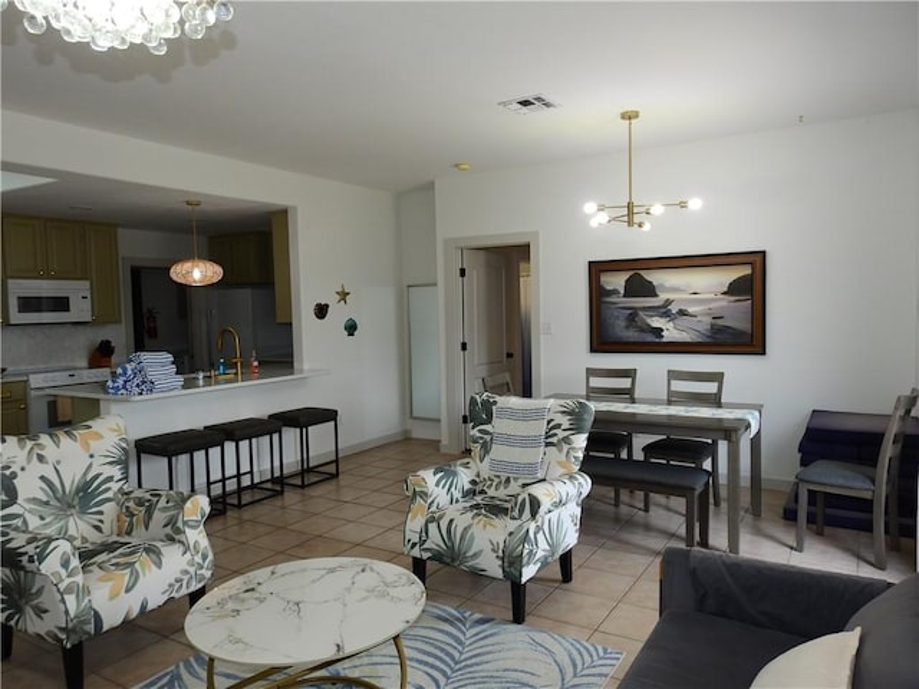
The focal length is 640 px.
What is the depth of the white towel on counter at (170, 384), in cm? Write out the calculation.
Edges: (153, 386), (184, 381)
True size: about 22.1 cm
Apparent size = sqrt((184 - 153)^2 + (386 - 381)^2) = 31 px
Distance from the camera = focal length * true size / apparent size = 640 * 22.1 / 31 = 456.3 cm
